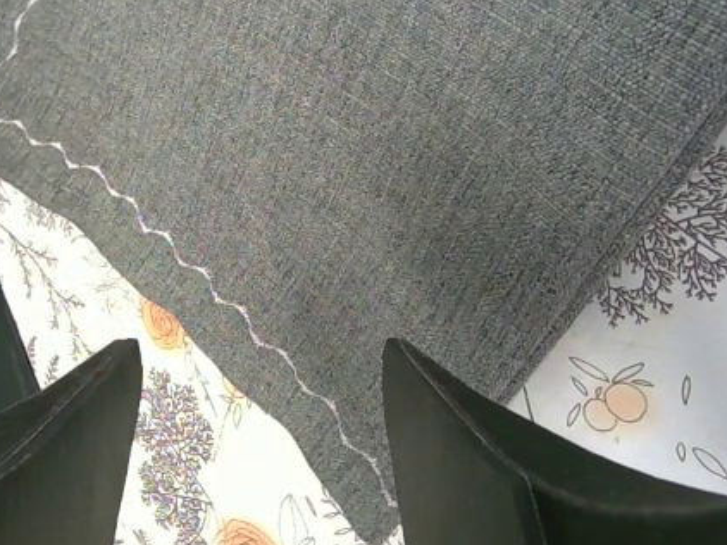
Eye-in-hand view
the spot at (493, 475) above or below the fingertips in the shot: below
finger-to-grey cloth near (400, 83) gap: 8.7 cm
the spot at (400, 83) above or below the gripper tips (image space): above
